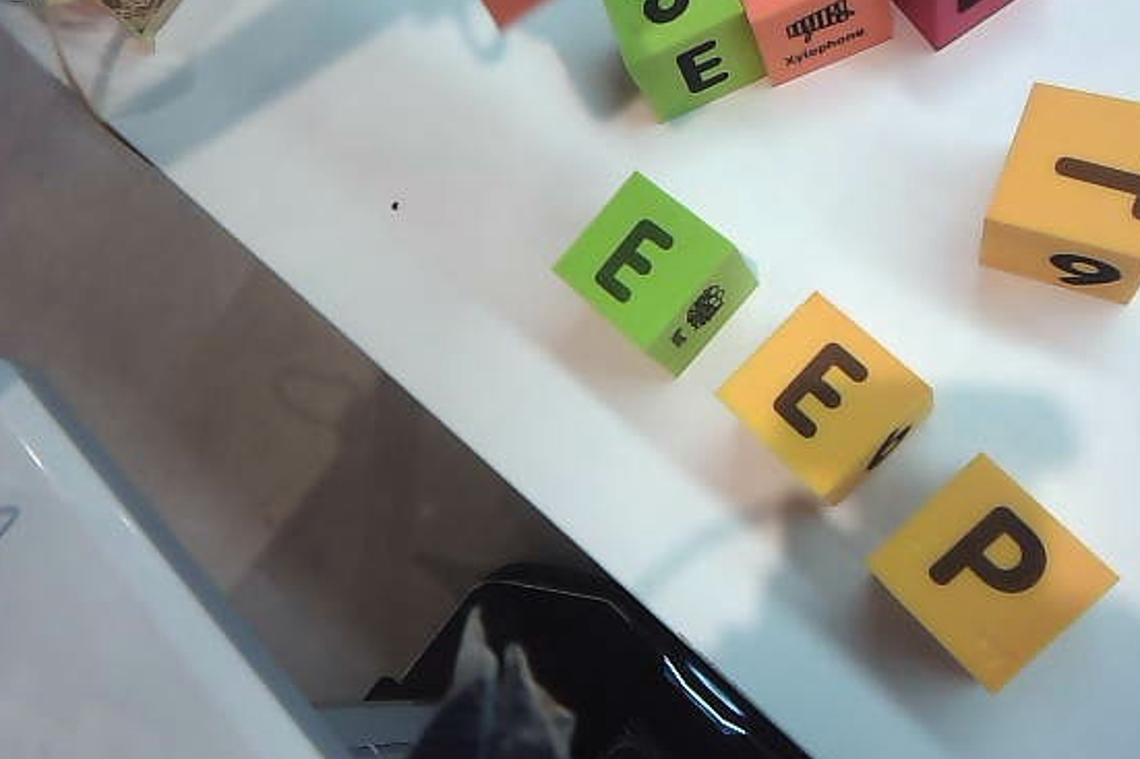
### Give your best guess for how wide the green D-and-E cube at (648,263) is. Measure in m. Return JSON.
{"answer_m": 0.065}

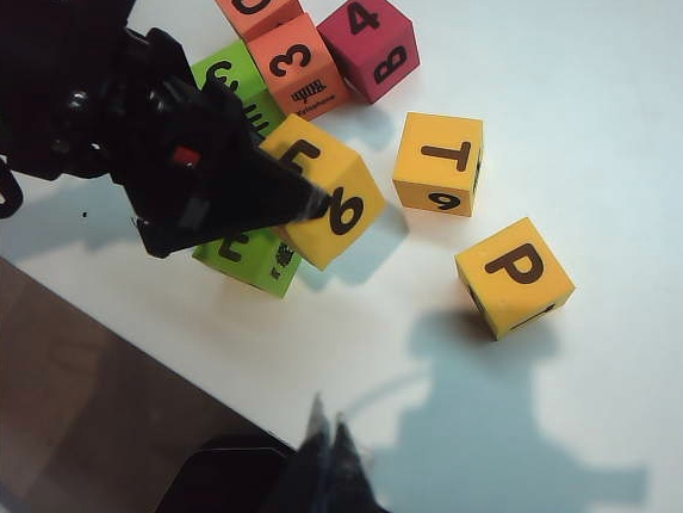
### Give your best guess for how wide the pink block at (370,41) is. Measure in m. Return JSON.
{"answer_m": 0.062}

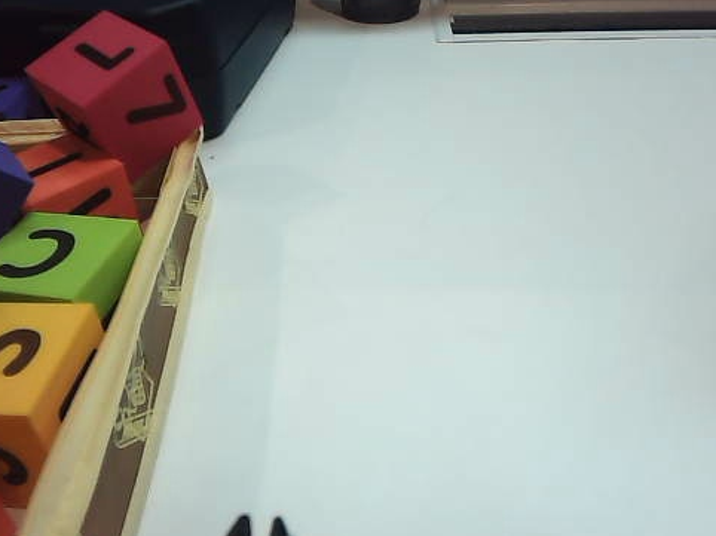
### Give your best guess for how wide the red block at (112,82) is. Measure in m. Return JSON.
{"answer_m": 0.060}

